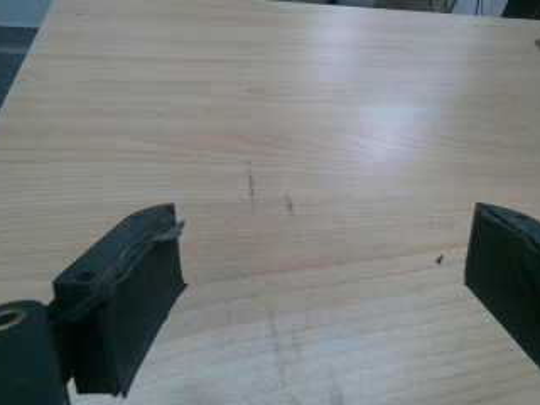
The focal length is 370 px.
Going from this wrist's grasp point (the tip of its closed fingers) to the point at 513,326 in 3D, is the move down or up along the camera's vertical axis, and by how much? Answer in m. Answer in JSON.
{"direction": "down", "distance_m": 0.020}

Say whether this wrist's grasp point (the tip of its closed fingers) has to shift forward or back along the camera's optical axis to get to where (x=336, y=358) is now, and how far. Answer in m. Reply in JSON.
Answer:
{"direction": "forward", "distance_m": 0.044}

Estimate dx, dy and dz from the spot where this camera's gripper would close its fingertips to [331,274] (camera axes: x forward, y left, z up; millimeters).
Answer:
(73, -17, -29)

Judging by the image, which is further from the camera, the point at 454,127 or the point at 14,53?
the point at 14,53

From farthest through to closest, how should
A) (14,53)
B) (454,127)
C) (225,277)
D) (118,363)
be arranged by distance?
(14,53)
(454,127)
(225,277)
(118,363)

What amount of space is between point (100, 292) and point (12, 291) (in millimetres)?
130

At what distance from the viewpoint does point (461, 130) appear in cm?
28.6

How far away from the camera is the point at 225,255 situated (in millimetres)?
186

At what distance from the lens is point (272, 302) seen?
17.2cm

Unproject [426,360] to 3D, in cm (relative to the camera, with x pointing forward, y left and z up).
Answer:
(16.0, -7.0, -7.1)

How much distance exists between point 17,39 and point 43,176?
152.4 cm

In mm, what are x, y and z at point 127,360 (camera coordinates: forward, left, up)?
(72, 27, -30)

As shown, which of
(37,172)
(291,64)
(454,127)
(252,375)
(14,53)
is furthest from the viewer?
(14,53)

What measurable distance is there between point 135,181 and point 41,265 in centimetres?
6.5

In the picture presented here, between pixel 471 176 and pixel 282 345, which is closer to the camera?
pixel 282 345

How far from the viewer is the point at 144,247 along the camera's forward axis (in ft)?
0.26

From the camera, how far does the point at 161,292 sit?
0.09m

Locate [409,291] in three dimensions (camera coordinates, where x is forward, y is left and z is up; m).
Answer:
(0.183, -0.071, -0.045)

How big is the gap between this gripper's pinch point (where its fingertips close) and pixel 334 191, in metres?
0.12

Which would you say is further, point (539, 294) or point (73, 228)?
point (73, 228)

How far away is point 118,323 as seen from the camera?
0.226 ft

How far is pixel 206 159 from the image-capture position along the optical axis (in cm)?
23.1

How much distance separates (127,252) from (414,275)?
15.8cm

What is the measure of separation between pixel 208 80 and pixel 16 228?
0.561ft

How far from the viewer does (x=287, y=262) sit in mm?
187

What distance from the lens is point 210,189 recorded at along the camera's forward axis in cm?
21.5

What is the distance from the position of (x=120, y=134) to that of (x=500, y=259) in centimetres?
22.3
